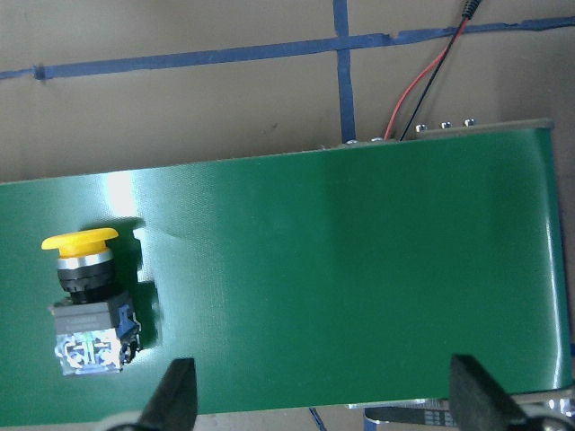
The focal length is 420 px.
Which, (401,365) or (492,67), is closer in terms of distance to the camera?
(401,365)

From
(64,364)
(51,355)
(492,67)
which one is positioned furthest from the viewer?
(492,67)

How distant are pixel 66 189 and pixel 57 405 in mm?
133

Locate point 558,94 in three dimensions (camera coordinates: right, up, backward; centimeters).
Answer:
(19.8, 8.9, -30.6)

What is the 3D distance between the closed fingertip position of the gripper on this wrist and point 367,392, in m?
0.102

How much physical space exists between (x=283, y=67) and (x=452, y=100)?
0.128m

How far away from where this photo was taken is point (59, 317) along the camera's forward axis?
0.233 metres

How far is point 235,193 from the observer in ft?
0.816

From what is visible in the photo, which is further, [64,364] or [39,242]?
[39,242]

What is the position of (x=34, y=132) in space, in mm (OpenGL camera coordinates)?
(-201, 66, -329)

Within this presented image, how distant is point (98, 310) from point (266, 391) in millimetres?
107

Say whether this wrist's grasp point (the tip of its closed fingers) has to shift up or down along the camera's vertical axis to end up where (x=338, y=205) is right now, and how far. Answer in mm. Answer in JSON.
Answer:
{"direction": "up", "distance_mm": 64}

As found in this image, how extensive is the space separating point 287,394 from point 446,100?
0.234 meters

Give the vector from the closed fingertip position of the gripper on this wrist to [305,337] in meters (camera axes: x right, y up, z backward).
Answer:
(-0.002, -0.015, -0.088)

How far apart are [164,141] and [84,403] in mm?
188

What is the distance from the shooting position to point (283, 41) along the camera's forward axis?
0.317 m

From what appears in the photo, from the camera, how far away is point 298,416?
0.323 m

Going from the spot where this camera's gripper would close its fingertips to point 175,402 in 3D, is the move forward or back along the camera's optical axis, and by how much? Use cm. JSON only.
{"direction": "back", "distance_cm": 3.9}

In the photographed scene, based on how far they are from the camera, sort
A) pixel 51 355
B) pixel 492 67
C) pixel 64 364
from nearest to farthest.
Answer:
pixel 64 364 → pixel 51 355 → pixel 492 67

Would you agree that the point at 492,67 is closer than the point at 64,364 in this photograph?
No

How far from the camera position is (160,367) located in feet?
0.828

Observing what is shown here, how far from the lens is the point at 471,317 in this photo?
9.57 inches

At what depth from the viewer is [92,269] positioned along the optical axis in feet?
0.776

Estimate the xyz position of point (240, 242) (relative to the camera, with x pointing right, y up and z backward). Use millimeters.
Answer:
(-29, -16, -250)

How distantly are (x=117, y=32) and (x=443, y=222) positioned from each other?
27.9cm

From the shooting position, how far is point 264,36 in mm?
318

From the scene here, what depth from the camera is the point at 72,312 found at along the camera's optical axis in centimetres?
23.2
